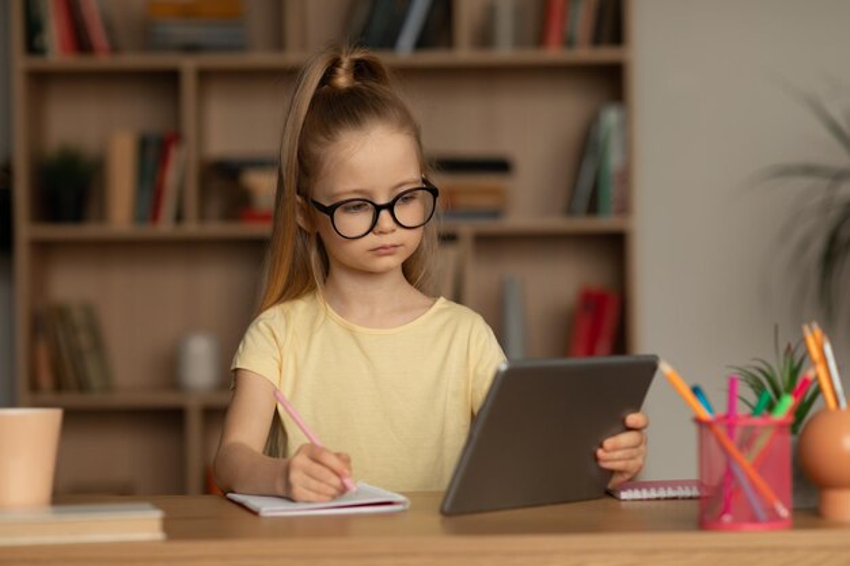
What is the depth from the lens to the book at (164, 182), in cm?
383.0
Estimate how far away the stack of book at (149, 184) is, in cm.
384.6
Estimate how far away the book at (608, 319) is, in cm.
379.3
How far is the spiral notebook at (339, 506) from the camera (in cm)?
128.8
